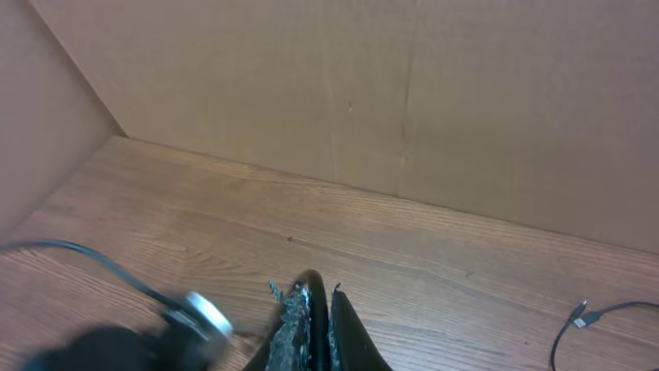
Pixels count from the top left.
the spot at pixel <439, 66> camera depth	48.9 cm
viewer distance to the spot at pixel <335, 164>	74.3 cm
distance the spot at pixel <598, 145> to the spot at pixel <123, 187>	101.8 cm
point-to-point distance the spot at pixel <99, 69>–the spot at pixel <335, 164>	62.1 cm
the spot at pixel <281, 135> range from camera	73.6 cm
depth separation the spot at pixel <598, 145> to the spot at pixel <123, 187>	38.8 cm
